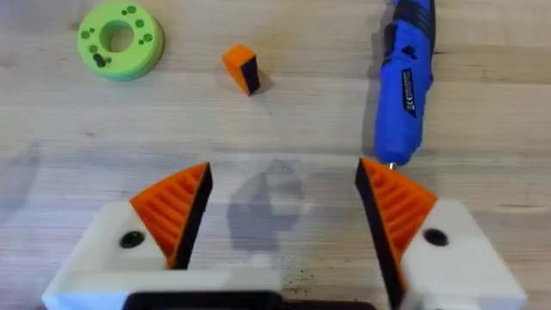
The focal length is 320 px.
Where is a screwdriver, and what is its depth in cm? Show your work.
Pixel: (406, 78)
Endpoints: (380, 80), (430, 84)
Size in pixels = √((430 - 380)² + (84 - 80)²) = 50 px
Actual size ≈ 5.1 cm
Distance = focal length × actual size / size in pixels = 320 × 5.1 / 50 = 32.6 cm
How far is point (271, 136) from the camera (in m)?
0.355
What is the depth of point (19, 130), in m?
0.353
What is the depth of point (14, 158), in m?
0.349
